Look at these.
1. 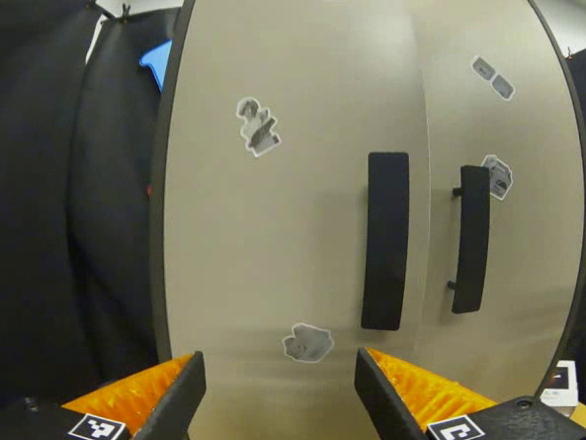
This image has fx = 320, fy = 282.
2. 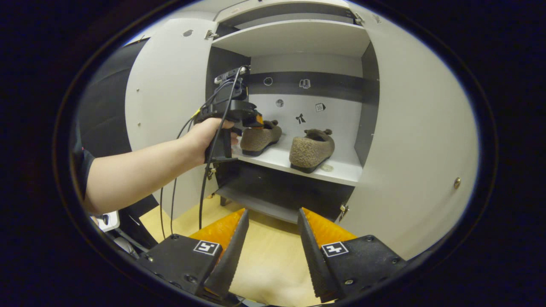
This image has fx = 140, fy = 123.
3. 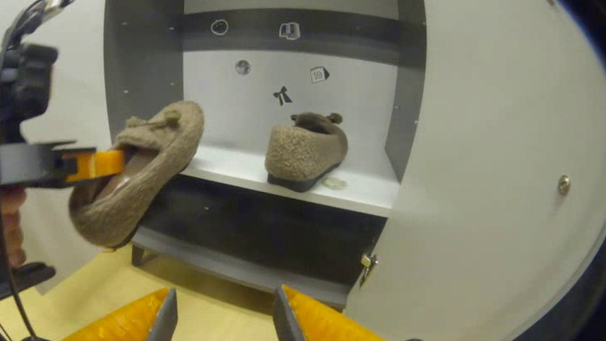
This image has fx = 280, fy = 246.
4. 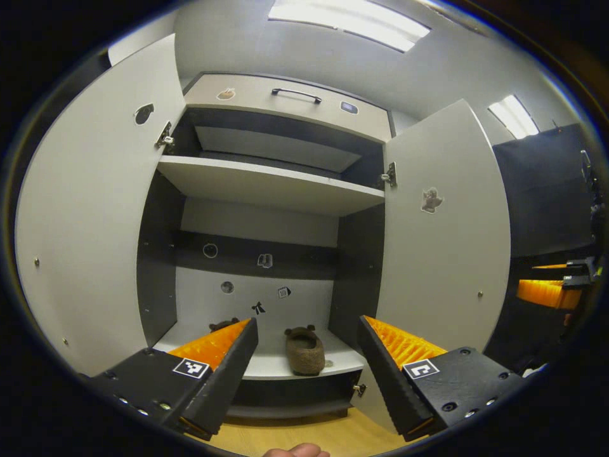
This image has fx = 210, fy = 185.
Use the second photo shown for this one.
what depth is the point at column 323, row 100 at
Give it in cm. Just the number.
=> 47.1
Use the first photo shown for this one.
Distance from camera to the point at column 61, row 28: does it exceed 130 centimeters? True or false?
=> False.
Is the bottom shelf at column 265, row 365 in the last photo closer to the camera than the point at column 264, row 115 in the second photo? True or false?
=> True.
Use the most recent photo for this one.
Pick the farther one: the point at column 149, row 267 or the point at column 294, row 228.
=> point at column 294, row 228
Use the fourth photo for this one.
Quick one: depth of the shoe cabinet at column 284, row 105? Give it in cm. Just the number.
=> 38.1
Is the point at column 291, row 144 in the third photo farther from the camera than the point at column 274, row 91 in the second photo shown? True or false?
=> False.
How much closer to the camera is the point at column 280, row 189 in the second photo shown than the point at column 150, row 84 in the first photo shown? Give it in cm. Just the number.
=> 38.8
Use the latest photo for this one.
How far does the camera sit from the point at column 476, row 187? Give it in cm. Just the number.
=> 20.8
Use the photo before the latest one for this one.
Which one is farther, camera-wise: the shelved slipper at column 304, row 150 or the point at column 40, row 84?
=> shelved slipper at column 304, row 150
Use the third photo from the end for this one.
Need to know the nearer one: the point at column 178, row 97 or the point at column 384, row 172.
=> point at column 384, row 172
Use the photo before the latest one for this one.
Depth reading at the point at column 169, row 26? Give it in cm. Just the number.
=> 47.6
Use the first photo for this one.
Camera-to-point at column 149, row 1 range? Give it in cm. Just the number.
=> 88.9
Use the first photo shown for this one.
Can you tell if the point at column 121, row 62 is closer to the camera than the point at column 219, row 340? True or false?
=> False.
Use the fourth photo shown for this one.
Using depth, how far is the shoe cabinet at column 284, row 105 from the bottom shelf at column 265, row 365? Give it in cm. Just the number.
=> 67.1
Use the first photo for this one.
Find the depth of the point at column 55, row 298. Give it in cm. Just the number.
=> 64.9
